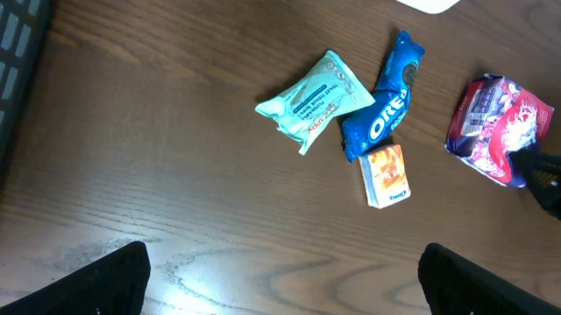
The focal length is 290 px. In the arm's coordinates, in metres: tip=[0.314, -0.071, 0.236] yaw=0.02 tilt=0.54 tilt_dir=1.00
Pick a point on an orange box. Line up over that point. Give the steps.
Orange box: at (382, 166)
Going straight down, the gripper lands at: (213, 183)
Offset right in the picture: about 0.206 m
Offset up in the picture: about 0.021 m
Picture right, in the arm's axes = (cos(yaw), sin(yaw)) = (cos(0.02), sin(0.02)) = (1.000, 0.020)
Picture up, in the arm's axes = (-sin(yaw), cos(yaw)) = (-0.020, 1.000)
Move = offset right * picture right + offset up * picture up = 0.206 * (1.000, 0.020) + 0.021 * (-0.020, 1.000) = (0.206, 0.025) m
New position = tip + move = (0.314, -0.071) + (0.206, 0.025) = (0.520, -0.046) m
Length of the move = sqrt(0.206^2 + 0.025^2) = 0.208 m
Lined up before the move (within 0.02 m)? 0.208 >= 0.02, so no
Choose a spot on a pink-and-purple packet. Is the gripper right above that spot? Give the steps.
Pink-and-purple packet: at (501, 121)
Going straight down, the gripper lands at: (213, 183)
Offset right in the picture: about 0.376 m
Offset up in the picture: about 0.085 m
Picture right, in the arm's axes = (cos(yaw), sin(yaw)) = (cos(0.02), sin(0.02)) = (1.000, 0.020)
Picture up, in the arm's axes = (-sin(yaw), cos(yaw)) = (-0.020, 1.000)
Move = offset right * picture right + offset up * picture up = 0.376 * (1.000, 0.020) + 0.085 * (-0.020, 1.000) = (0.374, 0.093) m
New position = tip + move = (0.314, -0.071) + (0.374, 0.093) = (0.688, 0.022) m
Length of the move = sqrt(0.374^2 + 0.093^2) = 0.385 m
Lined up (within 0.02 m)? 0.385 >= 0.02, so no
